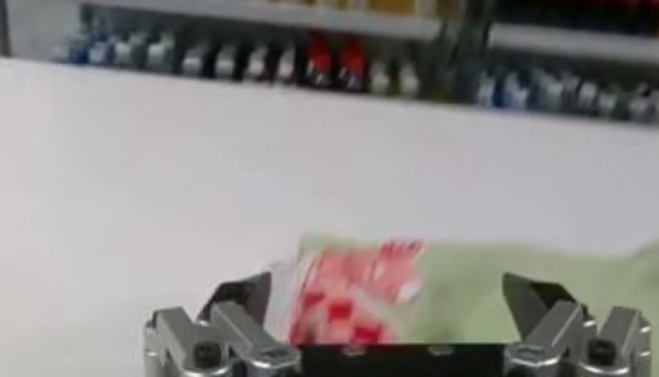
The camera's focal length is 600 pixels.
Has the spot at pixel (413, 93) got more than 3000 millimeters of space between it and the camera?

No

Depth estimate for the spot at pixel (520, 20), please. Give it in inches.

52.6 inches

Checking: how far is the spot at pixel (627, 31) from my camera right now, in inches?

53.1 inches

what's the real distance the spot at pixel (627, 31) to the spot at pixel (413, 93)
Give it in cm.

52.6 centimeters

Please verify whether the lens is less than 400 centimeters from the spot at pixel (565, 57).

Yes

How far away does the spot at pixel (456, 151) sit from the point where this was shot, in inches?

19.3 inches

